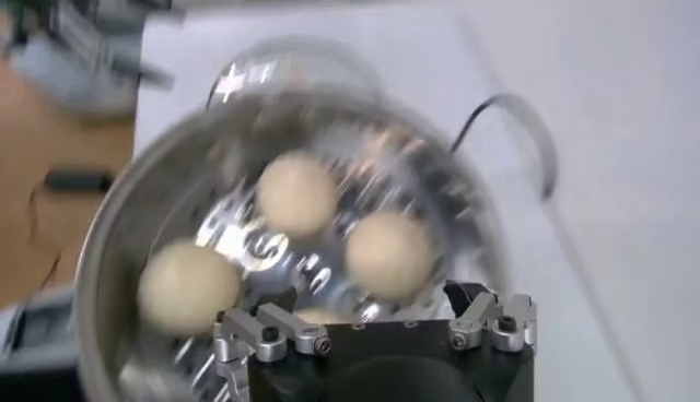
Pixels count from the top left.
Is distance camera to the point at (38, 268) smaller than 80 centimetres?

No.

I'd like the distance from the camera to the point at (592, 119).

Maybe 58.8 centimetres.

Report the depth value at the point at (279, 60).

It's roughly 61.0 centimetres from the lens.

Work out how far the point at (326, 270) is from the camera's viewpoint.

Its depth is about 32.1 centimetres.

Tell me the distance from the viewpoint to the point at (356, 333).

I'd say 15.7 centimetres.

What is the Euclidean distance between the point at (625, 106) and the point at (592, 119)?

Around 7.2 centimetres.

